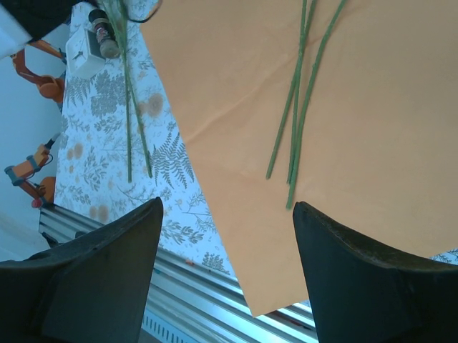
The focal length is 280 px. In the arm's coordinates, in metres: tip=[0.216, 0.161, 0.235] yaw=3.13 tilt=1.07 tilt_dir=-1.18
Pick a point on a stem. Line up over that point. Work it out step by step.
Stem: at (325, 39)
Spot straight below the gripper: (339, 198)
Error right in the picture ≈ -0.010 m
Error up in the picture ≈ 0.195 m
Picture right, in the arm's axes = (cos(yaw), sin(yaw)) = (cos(3.13), sin(3.13)) = (-1.000, 0.012)
Picture up, in the arm's axes = (-sin(yaw), cos(yaw)) = (-0.012, -1.000)
Move = error right * picture right + error up * picture up = -0.010 * (-1.000, 0.012) + 0.195 * (-0.012, -1.000) = (0.008, -0.195) m
Goal = tip + move = (0.216, 0.161) + (0.008, -0.195) = (0.224, -0.034) m
Length of the move = sqrt(0.008^2 + (-0.195)^2) = 0.195 m
Already lined up (within 0.02 m)? 0.195 >= 0.02, so no
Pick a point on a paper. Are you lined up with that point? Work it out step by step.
Paper: at (379, 171)
Spot straight below the gripper: (339, 198)
Error right in the picture ≈ 0.044 m
Error up in the picture ≈ 0.032 m
Picture right, in the arm's axes = (cos(yaw), sin(yaw)) = (cos(3.13), sin(3.13)) = (-1.000, 0.012)
Picture up, in the arm's axes = (-sin(yaw), cos(yaw)) = (-0.012, -1.000)
Move = error right * picture right + error up * picture up = 0.044 * (-1.000, 0.012) + 0.032 * (-0.012, -1.000) = (-0.044, -0.031) m
Goal = tip + move = (0.216, 0.161) + (-0.044, -0.031) = (0.172, 0.130) m
Length of the move = sqrt((-0.044)^2 + (-0.031)^2) = 0.054 m
Lined up (within 0.02 m)? 0.054 >= 0.02, so no
